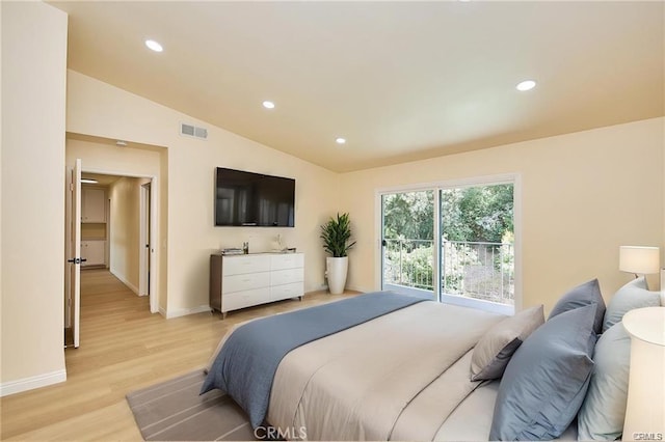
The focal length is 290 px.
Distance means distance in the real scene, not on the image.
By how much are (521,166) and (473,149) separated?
66cm

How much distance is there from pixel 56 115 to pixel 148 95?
1.54m

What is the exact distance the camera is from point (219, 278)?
4.13m

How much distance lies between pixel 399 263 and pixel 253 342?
3.86 meters

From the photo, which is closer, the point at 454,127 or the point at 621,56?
the point at 621,56

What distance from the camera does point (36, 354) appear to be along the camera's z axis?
2383mm

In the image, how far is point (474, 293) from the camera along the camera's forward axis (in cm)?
449

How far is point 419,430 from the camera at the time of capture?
3.70 feet

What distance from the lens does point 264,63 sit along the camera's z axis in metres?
2.84

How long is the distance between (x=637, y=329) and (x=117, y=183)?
29.3 feet

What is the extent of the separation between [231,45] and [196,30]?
285 mm

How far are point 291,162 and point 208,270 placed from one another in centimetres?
235

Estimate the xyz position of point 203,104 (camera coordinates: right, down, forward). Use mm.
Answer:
(-1694, -1531, 3848)

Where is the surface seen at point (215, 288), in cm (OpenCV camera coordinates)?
(-169, 98, 424)

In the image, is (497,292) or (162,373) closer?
(162,373)

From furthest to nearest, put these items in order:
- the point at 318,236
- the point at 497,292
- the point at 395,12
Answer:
the point at 318,236, the point at 497,292, the point at 395,12

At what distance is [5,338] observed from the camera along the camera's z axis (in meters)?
2.28

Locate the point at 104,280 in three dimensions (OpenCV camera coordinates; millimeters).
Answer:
(-5212, 1365, 6715)

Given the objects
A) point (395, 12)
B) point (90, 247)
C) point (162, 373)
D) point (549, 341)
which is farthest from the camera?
point (90, 247)

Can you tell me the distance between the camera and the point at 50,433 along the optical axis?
184cm

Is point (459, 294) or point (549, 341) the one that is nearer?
point (549, 341)

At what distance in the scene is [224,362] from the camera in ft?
6.61

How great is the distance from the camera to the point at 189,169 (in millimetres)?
4258
